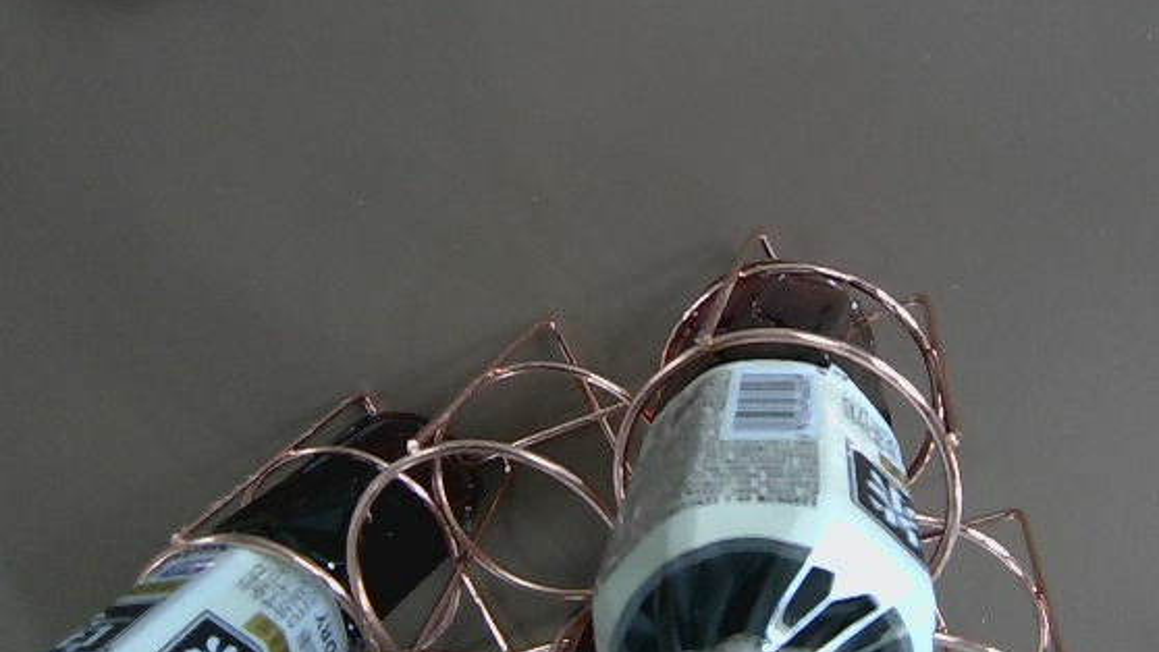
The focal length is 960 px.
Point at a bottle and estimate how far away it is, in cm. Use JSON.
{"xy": [769, 603], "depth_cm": 16.7}
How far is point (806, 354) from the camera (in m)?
0.277
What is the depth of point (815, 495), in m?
0.185
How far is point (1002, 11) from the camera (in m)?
0.316
